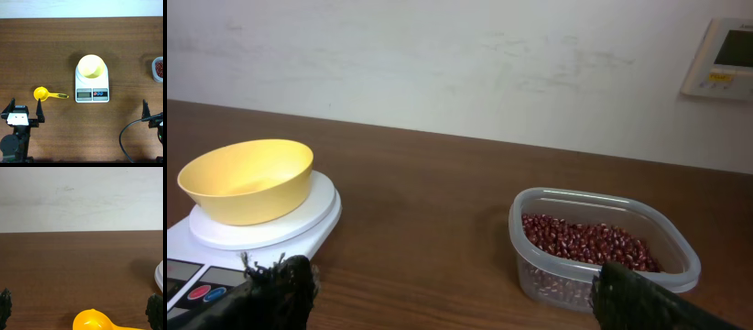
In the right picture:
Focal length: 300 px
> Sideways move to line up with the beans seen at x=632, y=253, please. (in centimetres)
right by 17.6
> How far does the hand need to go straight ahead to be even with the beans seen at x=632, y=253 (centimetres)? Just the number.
16.3
